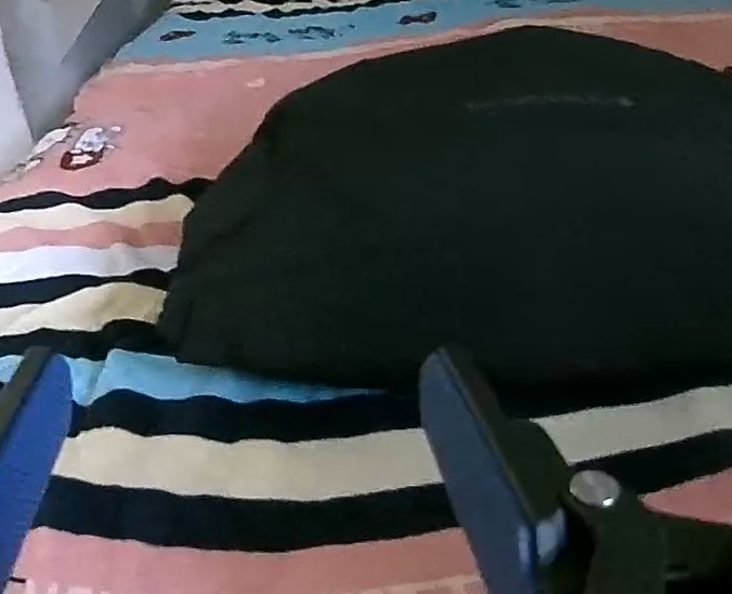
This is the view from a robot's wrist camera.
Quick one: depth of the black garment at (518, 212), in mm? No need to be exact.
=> 391
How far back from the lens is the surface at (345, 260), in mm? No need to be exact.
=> 405
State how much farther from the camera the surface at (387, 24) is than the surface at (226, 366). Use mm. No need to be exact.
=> 822
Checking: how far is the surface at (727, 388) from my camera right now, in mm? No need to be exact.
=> 390
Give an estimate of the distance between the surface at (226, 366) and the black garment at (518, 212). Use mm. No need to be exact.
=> 198
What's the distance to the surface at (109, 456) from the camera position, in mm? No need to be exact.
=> 373
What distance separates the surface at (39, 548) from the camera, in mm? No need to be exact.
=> 317
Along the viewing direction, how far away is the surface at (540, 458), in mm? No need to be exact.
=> 89
